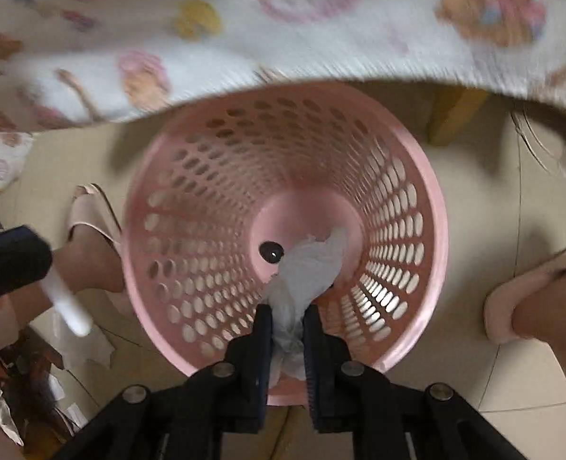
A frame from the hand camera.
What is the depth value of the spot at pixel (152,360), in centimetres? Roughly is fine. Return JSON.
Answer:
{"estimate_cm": 44}
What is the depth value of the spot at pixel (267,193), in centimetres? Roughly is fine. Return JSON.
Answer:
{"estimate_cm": 39}
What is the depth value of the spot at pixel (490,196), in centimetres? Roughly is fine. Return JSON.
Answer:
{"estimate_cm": 34}
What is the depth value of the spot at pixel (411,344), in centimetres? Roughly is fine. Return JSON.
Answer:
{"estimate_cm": 16}
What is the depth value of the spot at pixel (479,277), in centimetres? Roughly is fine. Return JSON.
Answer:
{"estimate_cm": 34}
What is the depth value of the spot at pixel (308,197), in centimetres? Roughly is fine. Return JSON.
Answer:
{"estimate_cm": 40}
